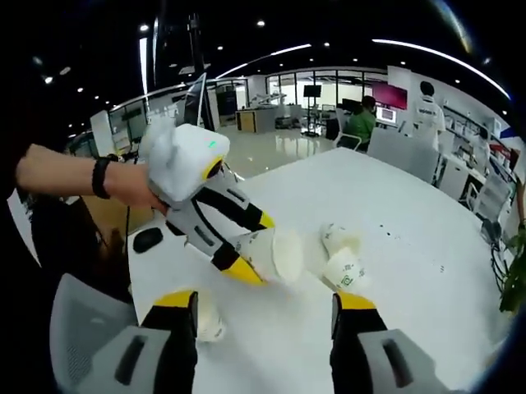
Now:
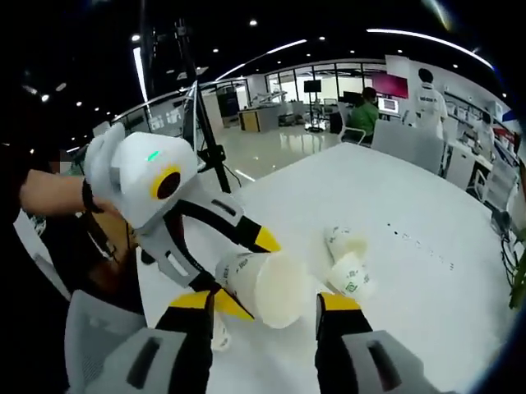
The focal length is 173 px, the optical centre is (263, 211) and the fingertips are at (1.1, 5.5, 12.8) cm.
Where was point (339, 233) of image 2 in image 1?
[335, 229]
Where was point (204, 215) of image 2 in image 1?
[218, 201]
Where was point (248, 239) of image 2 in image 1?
[251, 222]
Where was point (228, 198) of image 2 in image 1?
[237, 188]
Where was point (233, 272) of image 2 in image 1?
[245, 244]
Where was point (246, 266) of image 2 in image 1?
[257, 238]
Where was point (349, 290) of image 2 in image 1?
[345, 284]
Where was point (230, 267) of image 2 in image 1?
[242, 242]
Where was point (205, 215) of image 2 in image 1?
[220, 201]
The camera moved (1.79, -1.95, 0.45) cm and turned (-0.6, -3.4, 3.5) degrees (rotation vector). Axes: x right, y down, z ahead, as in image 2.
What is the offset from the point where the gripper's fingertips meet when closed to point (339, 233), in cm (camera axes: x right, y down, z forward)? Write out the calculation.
In image 1: (335, 229)
Lens distortion: too large to triangulate
Depth by eye ≈ 31.5 cm
Right of the camera ≈ 14.9 cm
Down from the camera ≈ 4.4 cm
From the fingertips = (right, down, depth) - fingertips = (14.9, 4.4, 31.5) - (1.1, 5.5, 12.8) = (13.8, -1.1, 18.7) cm
Between the fingers? no
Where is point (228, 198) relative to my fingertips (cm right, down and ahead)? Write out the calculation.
In image 1: (237, 188)
Lens distortion: small
With the camera's turn undone = (237, 188) rotated by (0.6, 3.4, -3.5) degrees = (246, 188)
Disparity in x = 246 - 228 = 18 px
Pixels from centre = 246 - 263 = -17 px
Depth = (focal length · move right - pixels from centre · move ahead) / disparity = (173 · 1.79 - (-17) · 0.45) / 18 = (309.67 - (-7.65)) / 18 = 317.32 / 18 = 17.6 cm
Right of the camera = (x - centre x) · depth / focal length = (228 - 263) · 17.6 / 173 = -3.6 cm
Down from the camera = (y - centre y) · depth / focal length = (198 - 211) · 17.6 / 173 = -1.3 cm
From the fingertips = (right, down, depth) - fingertips = (-3.6, -1.3, 17.6) - (1.1, 5.5, 12.8) = (-4.7, -6.8, 4.8) cm
Between the fingers? no
